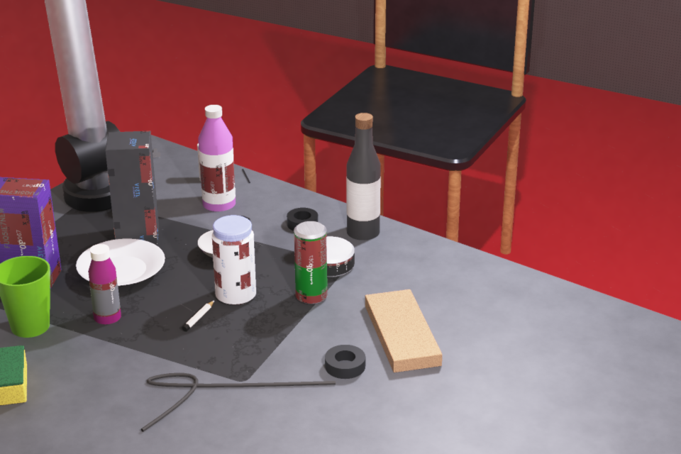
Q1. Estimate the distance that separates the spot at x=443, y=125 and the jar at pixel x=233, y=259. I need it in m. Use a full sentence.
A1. Going straight from the spot at x=443, y=125 to the jar at pixel x=233, y=259 covers 1.09 m.

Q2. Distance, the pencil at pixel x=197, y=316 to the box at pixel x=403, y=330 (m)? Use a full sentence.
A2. A straight line from the pencil at pixel x=197, y=316 to the box at pixel x=403, y=330 would be 0.34 m long.

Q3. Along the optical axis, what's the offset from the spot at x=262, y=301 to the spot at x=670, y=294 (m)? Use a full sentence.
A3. The offset in depth of the spot at x=670, y=294 relative to the spot at x=262, y=301 is 1.11 m.

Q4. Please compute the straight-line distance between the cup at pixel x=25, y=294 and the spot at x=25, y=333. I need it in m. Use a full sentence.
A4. The vector from the cup at pixel x=25, y=294 to the spot at x=25, y=333 has a length of 0.08 m.

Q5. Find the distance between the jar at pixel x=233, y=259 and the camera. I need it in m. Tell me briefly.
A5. The depth of the jar at pixel x=233, y=259 is 2.07 m.

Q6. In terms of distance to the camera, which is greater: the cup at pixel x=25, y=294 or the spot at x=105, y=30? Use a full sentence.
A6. From the camera's viewpoint, the farther of the cup at pixel x=25, y=294 and the spot at x=105, y=30 is the spot at x=105, y=30.

